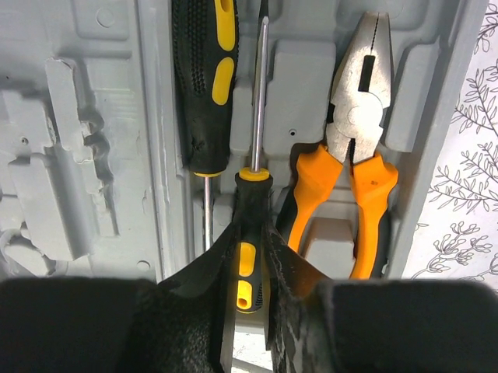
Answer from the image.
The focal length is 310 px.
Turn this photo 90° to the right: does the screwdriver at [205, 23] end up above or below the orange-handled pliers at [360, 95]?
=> above
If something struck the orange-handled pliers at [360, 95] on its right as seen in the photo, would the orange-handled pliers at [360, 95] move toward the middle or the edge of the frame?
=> the middle
